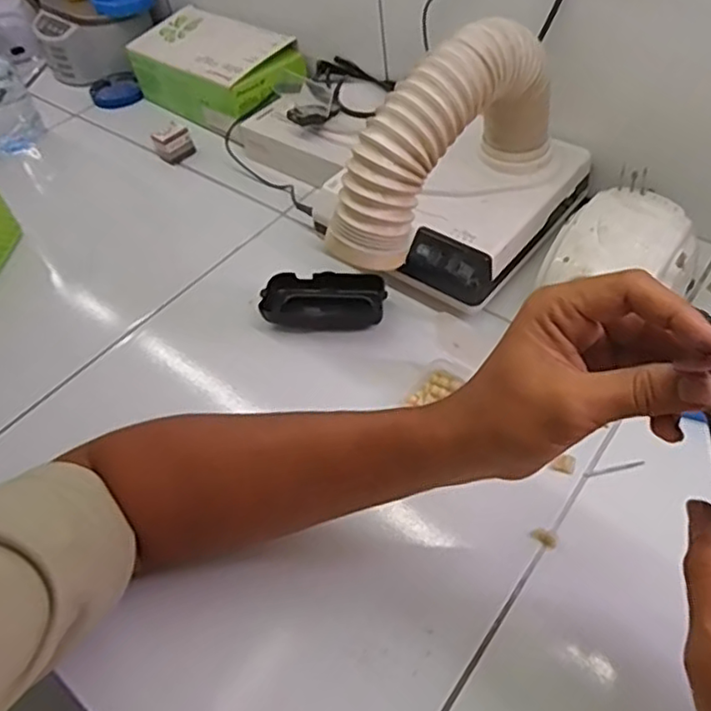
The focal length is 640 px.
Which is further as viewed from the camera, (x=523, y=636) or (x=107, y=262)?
(x=107, y=262)

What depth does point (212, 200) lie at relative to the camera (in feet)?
3.503

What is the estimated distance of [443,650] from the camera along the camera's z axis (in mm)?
410

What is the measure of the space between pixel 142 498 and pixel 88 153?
2.219 feet

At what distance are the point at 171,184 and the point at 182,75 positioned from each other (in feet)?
0.819

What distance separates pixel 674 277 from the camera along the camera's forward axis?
19.38 inches

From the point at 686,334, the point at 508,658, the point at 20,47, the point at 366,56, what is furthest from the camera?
the point at 20,47

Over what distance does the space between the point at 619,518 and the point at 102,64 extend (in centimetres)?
90.3

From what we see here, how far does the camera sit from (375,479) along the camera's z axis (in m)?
0.372

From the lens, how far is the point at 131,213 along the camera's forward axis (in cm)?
103.0

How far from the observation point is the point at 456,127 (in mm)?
441

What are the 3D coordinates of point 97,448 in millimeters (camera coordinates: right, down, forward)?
(-159, 55, 425)

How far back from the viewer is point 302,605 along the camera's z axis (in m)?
0.422

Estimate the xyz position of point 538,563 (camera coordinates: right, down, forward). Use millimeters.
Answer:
(123, 134, 434)

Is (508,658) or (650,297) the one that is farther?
(508,658)

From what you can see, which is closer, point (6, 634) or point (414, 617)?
point (6, 634)

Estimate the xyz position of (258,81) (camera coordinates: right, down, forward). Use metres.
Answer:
(-0.114, -0.329, 0.746)

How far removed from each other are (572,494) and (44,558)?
327 mm

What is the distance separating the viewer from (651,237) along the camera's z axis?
0.493 m

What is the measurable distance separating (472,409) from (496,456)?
1.04 inches

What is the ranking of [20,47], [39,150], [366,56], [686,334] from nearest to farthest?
1. [686,334]
2. [366,56]
3. [39,150]
4. [20,47]

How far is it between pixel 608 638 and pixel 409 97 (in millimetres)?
366

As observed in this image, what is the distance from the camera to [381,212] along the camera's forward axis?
444 mm
